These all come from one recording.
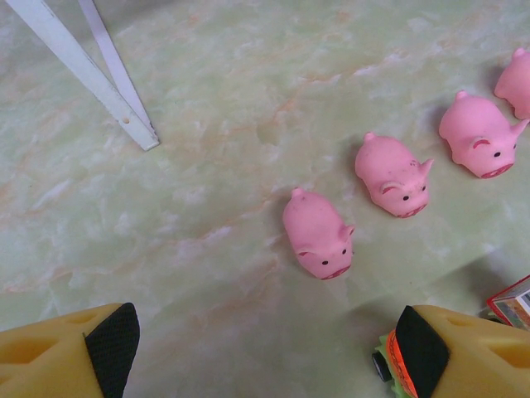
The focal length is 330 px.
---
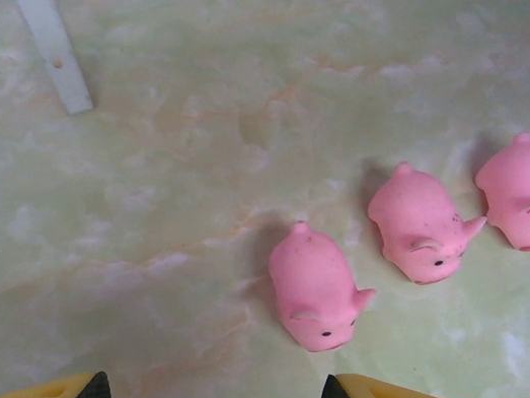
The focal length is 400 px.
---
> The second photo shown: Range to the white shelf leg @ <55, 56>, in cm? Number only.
14.4
